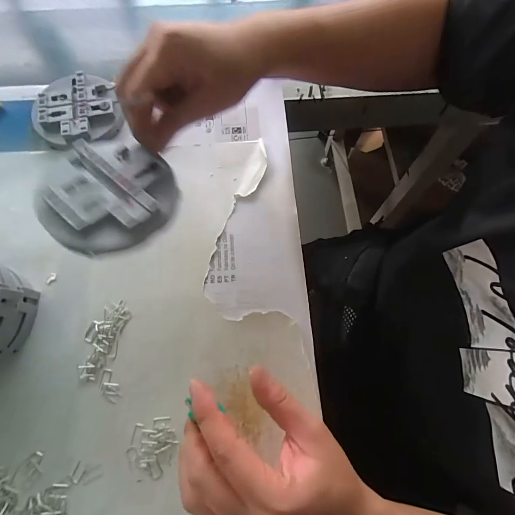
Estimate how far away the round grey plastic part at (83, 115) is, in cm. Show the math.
Edges: (31, 117), (124, 117)
Actual size ~ 11.2 cm
Apparent size = 124 - 31 = 93 px
Focal length ~ 320 px
Distance from the camera = focal length * actual size / apparent size = 320 * 11.2 / 93 = 38.5 cm
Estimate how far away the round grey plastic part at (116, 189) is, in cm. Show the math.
Edges: (35, 195), (179, 195)
Actual size ~ 11.0 cm
Apparent size = 179 - 35 = 144 px
Distance from the camera = focal length * actual size / apparent size = 320 * 11.0 / 144 = 24.4 cm
